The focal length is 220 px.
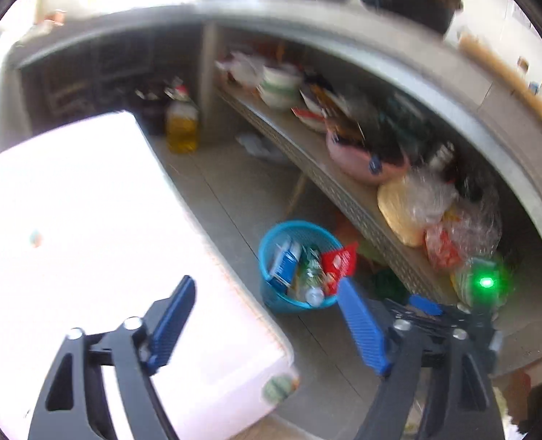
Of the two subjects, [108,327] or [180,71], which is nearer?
[108,327]

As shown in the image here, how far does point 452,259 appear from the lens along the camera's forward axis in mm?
379

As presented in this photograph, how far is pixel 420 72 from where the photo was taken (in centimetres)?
21.1

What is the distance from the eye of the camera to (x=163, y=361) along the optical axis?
63 mm

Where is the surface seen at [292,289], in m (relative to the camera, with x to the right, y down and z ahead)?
(0.056, 0.177, 0.544)

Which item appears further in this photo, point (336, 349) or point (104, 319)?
point (336, 349)

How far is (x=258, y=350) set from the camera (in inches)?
6.85

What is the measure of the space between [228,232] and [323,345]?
20.49 inches

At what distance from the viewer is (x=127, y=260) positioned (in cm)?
19.6

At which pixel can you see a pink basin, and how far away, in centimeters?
(355, 162), 51.9 centimeters

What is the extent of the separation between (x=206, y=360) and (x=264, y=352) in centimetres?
5.2

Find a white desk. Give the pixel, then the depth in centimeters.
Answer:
[83, 225], 20.3 centimeters

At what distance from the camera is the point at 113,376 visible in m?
0.121

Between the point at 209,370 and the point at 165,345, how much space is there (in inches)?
4.59

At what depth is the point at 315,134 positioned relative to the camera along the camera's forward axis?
683 millimetres

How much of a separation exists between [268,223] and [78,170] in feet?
2.305

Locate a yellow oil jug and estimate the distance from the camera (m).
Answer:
[182,129], 0.950 m

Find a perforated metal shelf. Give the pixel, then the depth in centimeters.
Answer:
[341,193], 54.0 centimeters

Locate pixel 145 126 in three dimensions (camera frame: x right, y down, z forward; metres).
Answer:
(-0.692, -0.523, 1.009)

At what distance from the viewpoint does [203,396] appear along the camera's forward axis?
0.135 meters

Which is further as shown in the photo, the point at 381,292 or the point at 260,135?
the point at 260,135
